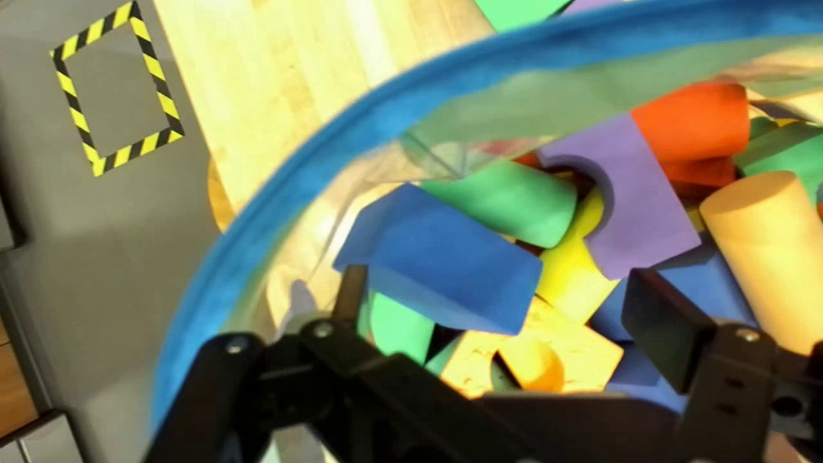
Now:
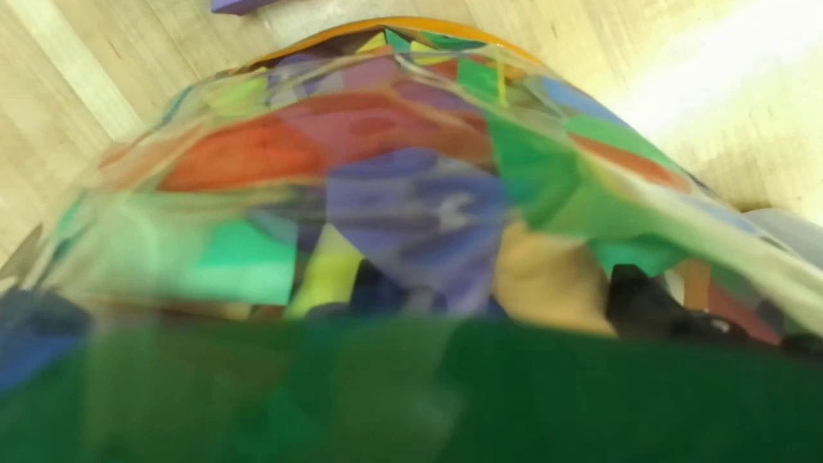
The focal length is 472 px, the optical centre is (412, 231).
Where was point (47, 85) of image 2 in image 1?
[358, 97]
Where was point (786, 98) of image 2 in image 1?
out of view
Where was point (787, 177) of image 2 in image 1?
out of view
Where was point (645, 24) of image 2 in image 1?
out of view
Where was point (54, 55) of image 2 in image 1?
[372, 77]
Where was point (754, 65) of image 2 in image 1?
out of view
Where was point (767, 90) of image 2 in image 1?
out of view
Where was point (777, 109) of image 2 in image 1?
out of view
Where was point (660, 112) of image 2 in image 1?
out of view
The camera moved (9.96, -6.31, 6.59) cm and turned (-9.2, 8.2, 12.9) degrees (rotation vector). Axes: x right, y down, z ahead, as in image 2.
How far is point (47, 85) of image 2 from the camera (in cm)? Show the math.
Same point in image 1: (358, 97)
Lens distortion: small
With the camera's turn undone = (358, 97) rotated by (9.2, -8.2, -12.9) degrees = (242, 30)
Shift in x = 242 - 47 = 195 px
Pixels from centre = 242 - 412 = -170 px
Depth = (focal length × move right - pixels from centre × move ahead) / shift = (472 × 9.96 - (-170) × 6.59) / 195 = (4701.12 - (-1120.3)) / 195 = 5821.42 / 195 = 29.9 cm
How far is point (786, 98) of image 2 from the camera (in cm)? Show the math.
Same point in image 1: out of view, so can't triangulate
Estimated depth ≈ 25.7 cm
